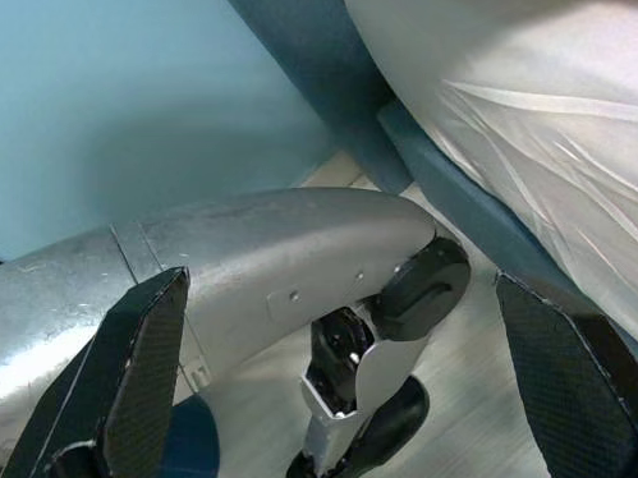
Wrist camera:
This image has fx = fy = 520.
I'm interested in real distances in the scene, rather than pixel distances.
The spot at column 361, row 354 and the spot at column 370, row 376 are 32mm apart.
Ranking the spot at column 441, row 76 and the spot at column 515, row 477 by depth, the farther comes out as the spot at column 515, row 477.
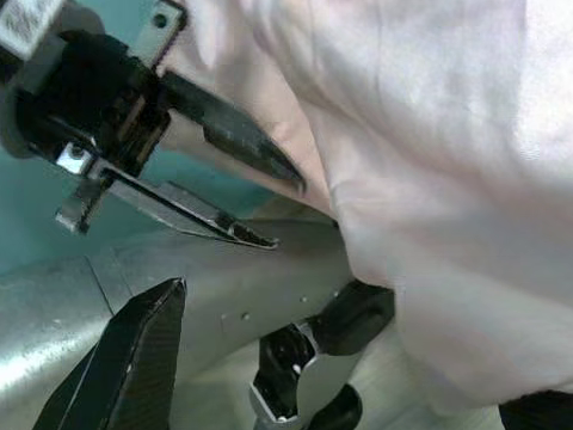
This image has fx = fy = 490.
The spot at column 0, row 309 and the spot at column 523, row 124 are 246mm apart.
Ranking the spot at column 396, row 411 and the spot at column 74, row 225 by depth, the farther comes out as the spot at column 396, row 411.
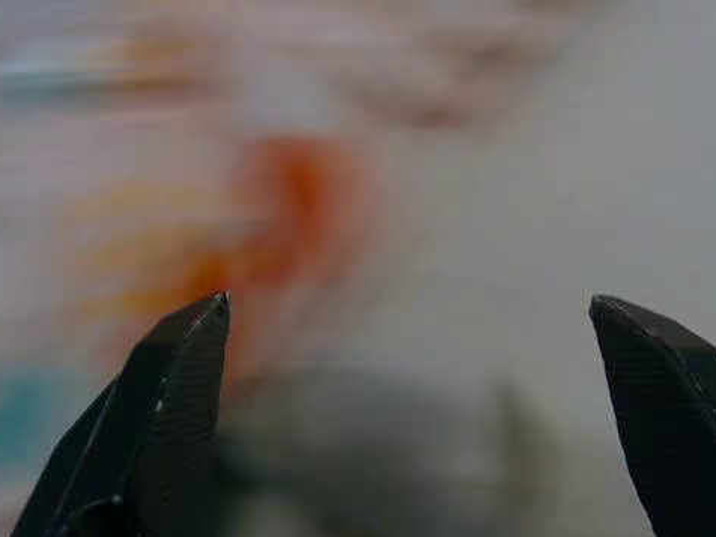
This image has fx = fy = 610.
The spot at column 489, row 409 and the spot at column 134, row 69 are 171mm apart.
Ranking the spot at column 489, row 409 and the spot at column 438, row 50 by depth, the farther comes out as the spot at column 438, row 50.
